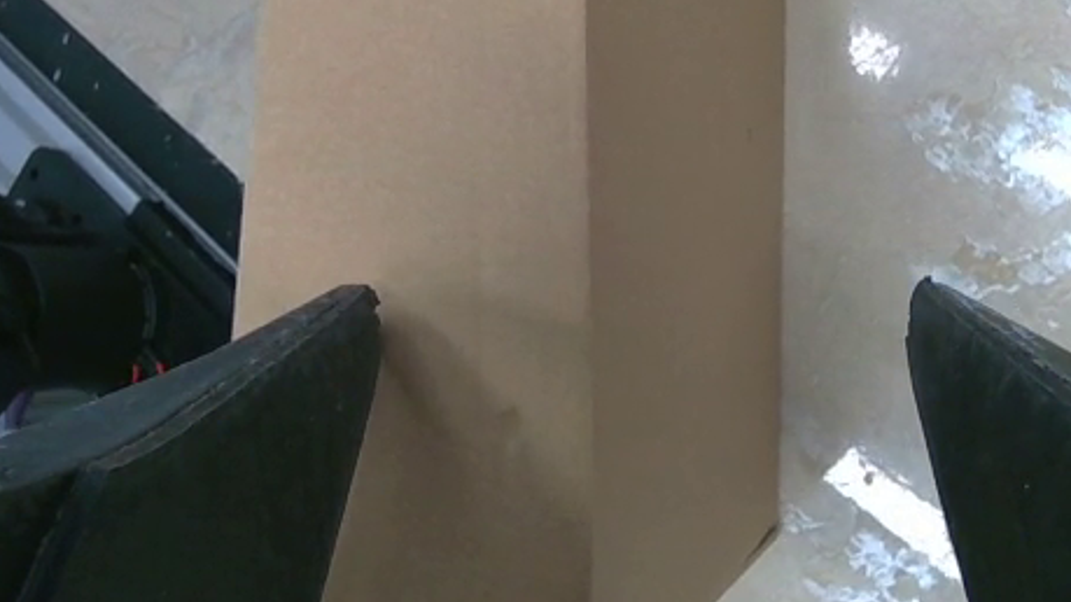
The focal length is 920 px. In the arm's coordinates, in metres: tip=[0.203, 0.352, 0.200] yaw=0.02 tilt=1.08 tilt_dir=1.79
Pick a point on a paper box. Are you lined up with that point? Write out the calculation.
Paper box: pixel (521, 120)
Going straight down, the gripper lands at: (835, 327)
Error right in the picture ≈ -0.018 m
Error up in the picture ≈ 0.030 m
Picture right, in the arm's axes = (cos(yaw), sin(yaw)) = (cos(0.02), sin(0.02)) = (1.000, 0.020)
Picture up, in the arm's axes = (-sin(yaw), cos(yaw)) = (-0.020, 1.000)
Move = error right × picture right + error up × picture up = -0.018 × (1.000, 0.020) + 0.030 × (-0.020, 1.000) = (-0.019, 0.030) m
Target = tip + move = (0.203, 0.352) + (-0.019, 0.030) = (0.184, 0.382) m
Distance to move = √((-0.019)² + 0.030²) = 0.036 m
Lined up (within 0.02 m)? 0.036 ≥ 0.02, so no
